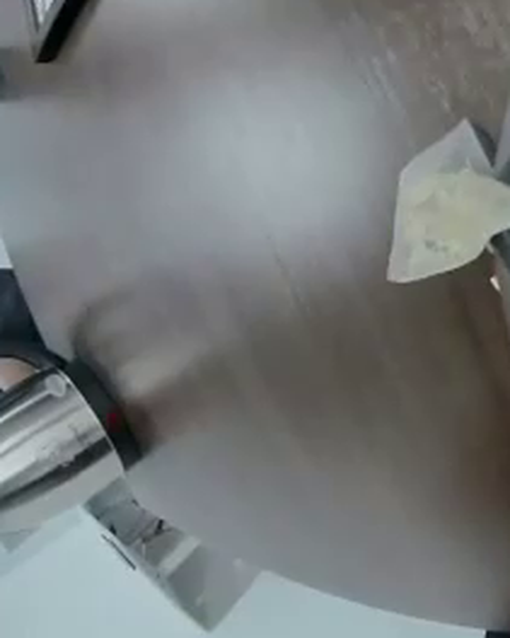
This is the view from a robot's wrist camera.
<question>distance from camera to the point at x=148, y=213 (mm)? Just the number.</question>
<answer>219</answer>
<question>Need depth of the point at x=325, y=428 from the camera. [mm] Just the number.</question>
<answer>202</answer>
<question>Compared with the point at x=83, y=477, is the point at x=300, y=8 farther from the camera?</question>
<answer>No.</answer>
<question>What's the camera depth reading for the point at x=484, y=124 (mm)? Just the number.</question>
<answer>85</answer>
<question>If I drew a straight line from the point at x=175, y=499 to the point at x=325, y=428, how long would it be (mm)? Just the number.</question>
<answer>339</answer>
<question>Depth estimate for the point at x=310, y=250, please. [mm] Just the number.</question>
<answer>151</answer>
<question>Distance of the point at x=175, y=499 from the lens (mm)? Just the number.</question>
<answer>464</answer>
